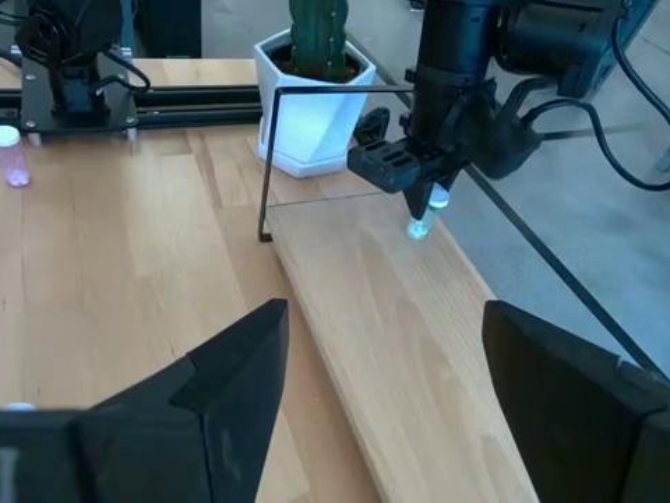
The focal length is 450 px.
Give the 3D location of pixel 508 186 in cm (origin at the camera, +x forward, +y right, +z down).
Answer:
(223.2, 86.7, -32.4)

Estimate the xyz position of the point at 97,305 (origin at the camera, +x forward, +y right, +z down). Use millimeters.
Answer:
(417, -218, 49)

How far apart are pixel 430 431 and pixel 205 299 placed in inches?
9.43

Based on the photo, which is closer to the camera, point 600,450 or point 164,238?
point 600,450

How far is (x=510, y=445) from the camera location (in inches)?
13.92

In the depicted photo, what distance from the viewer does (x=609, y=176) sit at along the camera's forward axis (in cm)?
252.5

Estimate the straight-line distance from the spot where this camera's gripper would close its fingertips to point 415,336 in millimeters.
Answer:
311

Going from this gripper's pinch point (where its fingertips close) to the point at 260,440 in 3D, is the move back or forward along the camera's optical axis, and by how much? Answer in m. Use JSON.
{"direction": "back", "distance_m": 0.024}

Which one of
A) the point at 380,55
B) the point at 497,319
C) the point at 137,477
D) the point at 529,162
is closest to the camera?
the point at 137,477

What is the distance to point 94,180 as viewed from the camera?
0.52 metres

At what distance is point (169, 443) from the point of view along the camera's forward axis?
0.05 meters

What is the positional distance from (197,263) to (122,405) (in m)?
0.43

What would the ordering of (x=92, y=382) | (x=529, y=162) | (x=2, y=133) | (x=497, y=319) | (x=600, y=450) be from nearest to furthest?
(x=600, y=450) → (x=497, y=319) → (x=92, y=382) → (x=2, y=133) → (x=529, y=162)

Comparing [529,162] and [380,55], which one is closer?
[529,162]

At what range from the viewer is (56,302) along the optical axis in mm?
409

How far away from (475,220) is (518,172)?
1.820 feet

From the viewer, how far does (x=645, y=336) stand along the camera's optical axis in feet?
5.68

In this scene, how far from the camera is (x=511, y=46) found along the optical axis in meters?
0.32

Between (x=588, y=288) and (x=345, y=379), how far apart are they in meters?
1.81

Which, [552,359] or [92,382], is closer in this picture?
[552,359]

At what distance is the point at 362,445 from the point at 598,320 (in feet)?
5.65

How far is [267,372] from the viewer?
8.8 centimetres

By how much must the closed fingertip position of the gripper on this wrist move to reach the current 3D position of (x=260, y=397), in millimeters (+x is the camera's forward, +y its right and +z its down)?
(-26, -26, 9)

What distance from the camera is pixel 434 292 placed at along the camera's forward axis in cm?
44.9

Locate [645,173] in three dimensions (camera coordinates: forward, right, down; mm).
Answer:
(2649, 1864, -465)

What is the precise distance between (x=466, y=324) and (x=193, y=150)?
40.7 cm

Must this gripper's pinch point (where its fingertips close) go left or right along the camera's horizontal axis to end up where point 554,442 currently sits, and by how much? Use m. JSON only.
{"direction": "right", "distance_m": 0.025}
